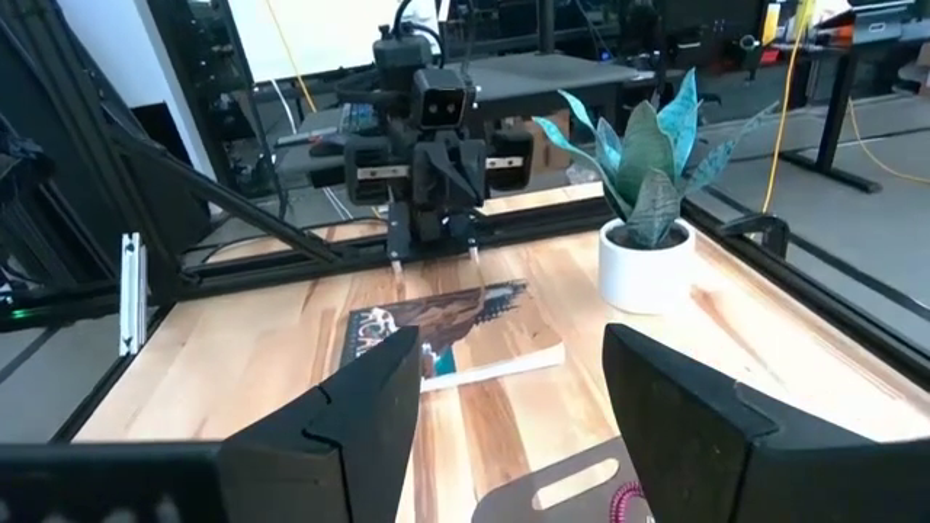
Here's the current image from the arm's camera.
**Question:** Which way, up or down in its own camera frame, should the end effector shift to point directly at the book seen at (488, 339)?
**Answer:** down

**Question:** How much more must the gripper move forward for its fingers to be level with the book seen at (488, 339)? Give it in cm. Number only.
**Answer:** 32.1

